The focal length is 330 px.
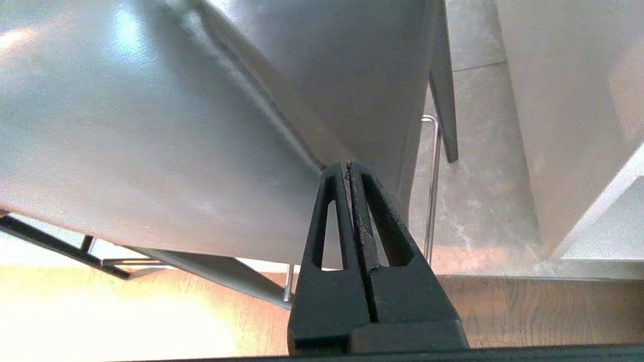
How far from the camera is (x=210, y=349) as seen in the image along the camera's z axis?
83.3cm

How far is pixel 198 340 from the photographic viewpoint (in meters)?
0.856

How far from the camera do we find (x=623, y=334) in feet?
1.708

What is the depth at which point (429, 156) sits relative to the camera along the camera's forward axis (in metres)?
0.815
